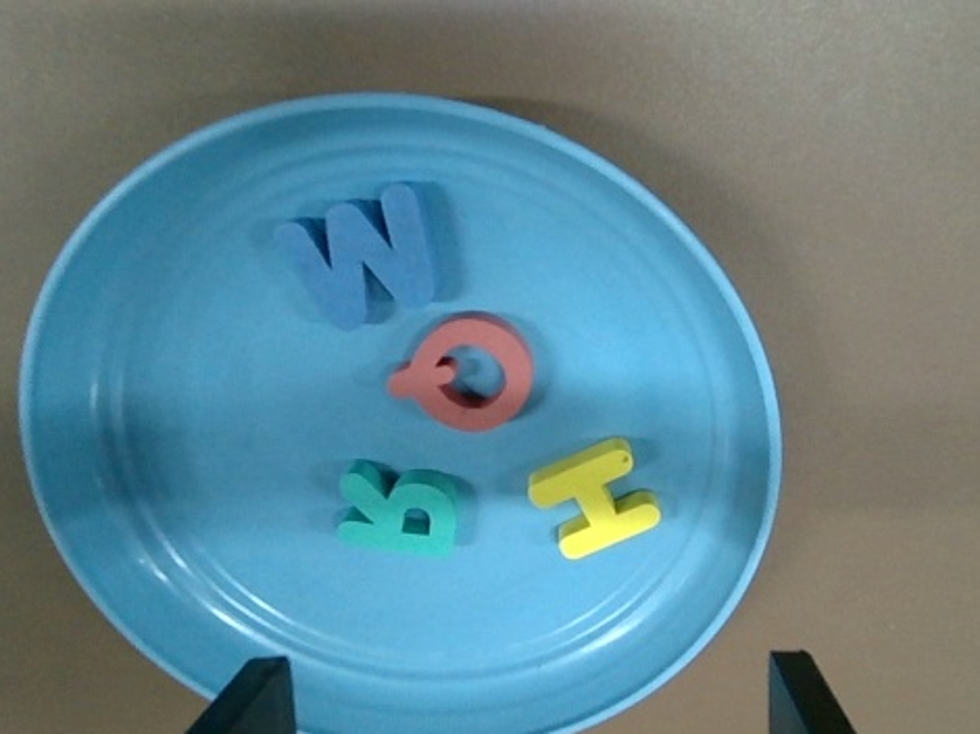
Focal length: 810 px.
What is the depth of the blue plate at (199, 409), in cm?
20.4
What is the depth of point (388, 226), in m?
0.199
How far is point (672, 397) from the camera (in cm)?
22.5
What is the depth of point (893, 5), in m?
0.192
